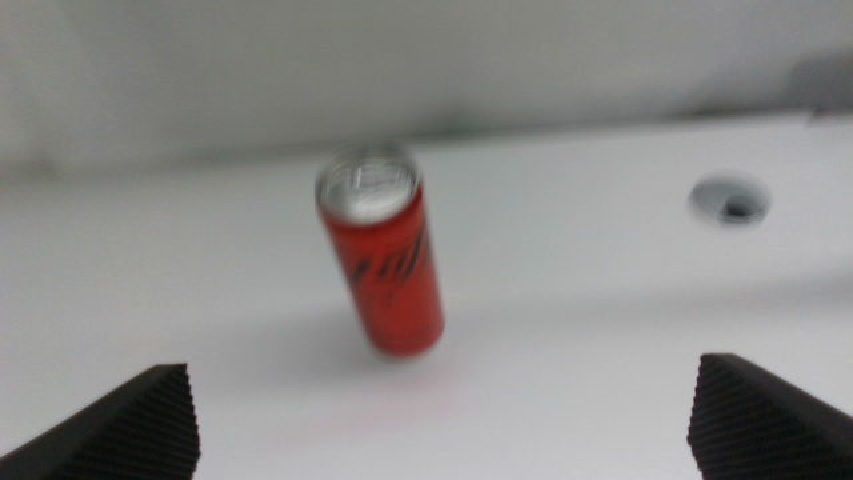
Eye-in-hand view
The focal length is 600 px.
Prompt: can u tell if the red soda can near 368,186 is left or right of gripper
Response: Going by the photo, left.

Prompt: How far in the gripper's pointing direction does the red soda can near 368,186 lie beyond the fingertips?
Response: Roughly 19.3 centimeters.

